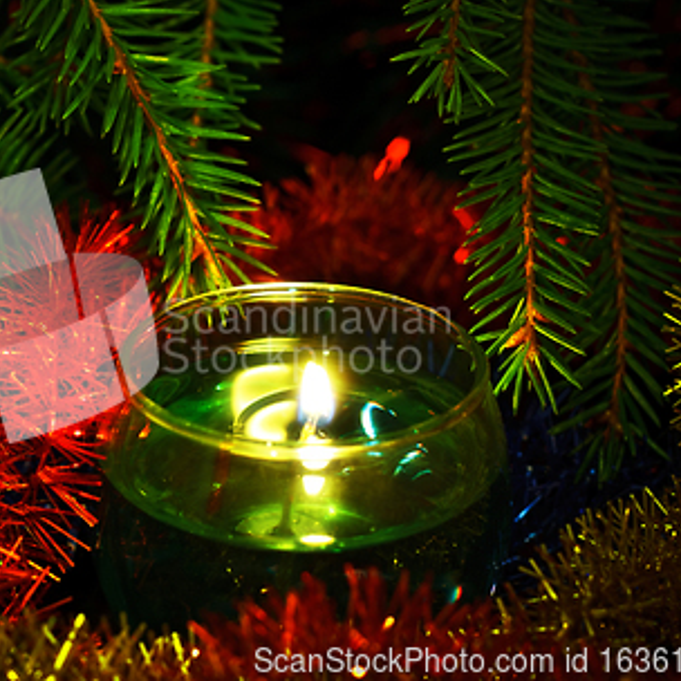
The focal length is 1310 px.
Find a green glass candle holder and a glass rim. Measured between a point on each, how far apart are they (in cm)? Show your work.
Green glass candle holder: pixel (301, 455), depth ≈ 25.8 cm
Glass rim: pixel (337, 449), depth ≈ 25.6 cm
Offset across the image ≈ 0.7 cm
Depth offset = 25.8 - 25.6 = 0.2 cm
Distance = sqrt(offset across the image^2 + depth offset^2) = sqrt(0.7^2 + 0.2^2) = 0.7 cm
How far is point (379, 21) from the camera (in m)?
0.373
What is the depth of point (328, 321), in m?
0.324
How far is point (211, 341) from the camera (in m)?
0.318
